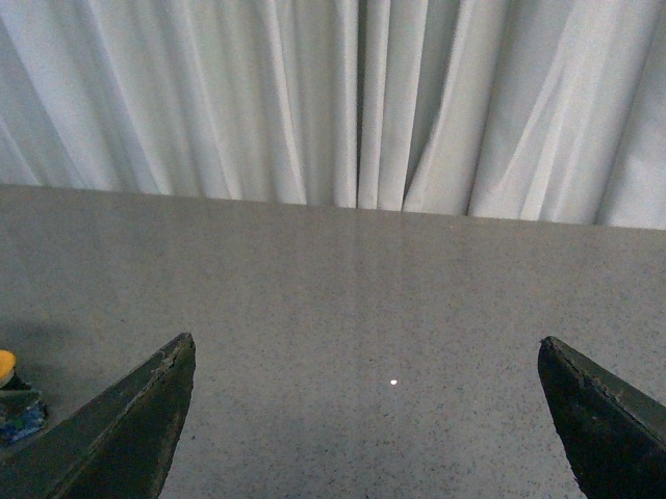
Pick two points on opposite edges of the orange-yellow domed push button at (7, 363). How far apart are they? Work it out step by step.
Physical size ≈ 2.7 cm
Opposite edges: (7, 350), (7, 382)
Apparent size = 382 − 350 = 32 px
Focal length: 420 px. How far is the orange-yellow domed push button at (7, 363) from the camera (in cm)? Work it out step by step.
Distance = focal length × physical size / apparent size = 420 × 2.7 / 32 = 35.4 cm
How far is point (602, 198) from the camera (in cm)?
60.0
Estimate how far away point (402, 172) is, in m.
0.633
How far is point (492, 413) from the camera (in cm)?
34.9
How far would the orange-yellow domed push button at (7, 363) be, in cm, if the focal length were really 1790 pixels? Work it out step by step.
Distance = focal length × physical size / apparent size = 1790 × 2.7 / 32 = 151.0 cm
